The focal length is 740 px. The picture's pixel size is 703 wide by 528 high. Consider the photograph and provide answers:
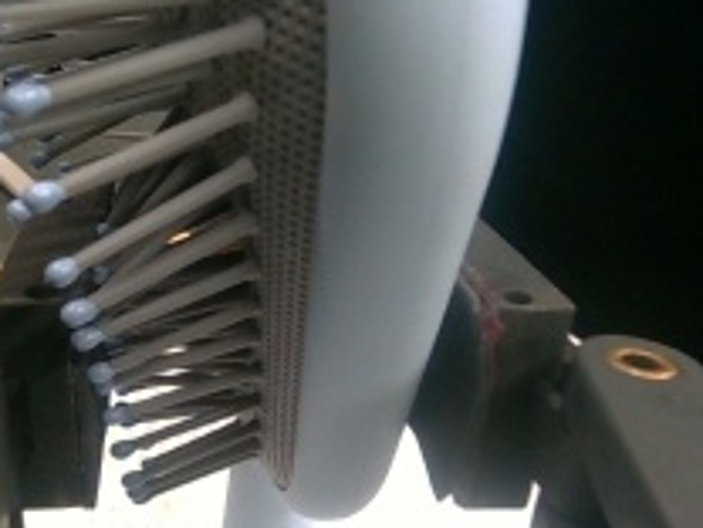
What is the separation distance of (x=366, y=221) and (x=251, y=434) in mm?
40

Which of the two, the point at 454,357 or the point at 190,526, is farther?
the point at 190,526

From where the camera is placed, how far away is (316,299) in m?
0.077

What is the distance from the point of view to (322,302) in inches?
3.03

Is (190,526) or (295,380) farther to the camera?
(190,526)

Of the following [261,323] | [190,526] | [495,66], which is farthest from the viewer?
[190,526]

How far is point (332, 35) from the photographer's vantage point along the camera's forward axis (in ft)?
0.203

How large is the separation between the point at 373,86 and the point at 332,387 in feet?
0.118

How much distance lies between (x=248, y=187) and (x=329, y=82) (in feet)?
0.057

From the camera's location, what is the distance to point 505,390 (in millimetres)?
89

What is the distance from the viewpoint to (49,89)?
6.6 cm

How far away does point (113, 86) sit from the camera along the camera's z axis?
0.069m

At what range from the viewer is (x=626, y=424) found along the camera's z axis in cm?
7.3

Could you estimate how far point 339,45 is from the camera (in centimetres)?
6.2

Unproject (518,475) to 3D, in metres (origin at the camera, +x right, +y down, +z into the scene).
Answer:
(0.020, 0.026, 0.094)

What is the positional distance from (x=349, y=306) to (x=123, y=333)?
28mm

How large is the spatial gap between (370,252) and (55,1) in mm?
39

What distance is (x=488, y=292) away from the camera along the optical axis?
90 millimetres

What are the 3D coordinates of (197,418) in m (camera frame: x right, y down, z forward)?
(-0.020, 0.020, 0.093)

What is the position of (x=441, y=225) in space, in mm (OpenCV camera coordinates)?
(8, -4, 73)

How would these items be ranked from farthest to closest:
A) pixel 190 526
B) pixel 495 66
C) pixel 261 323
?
pixel 190 526
pixel 261 323
pixel 495 66

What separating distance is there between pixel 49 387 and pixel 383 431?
1.60 inches
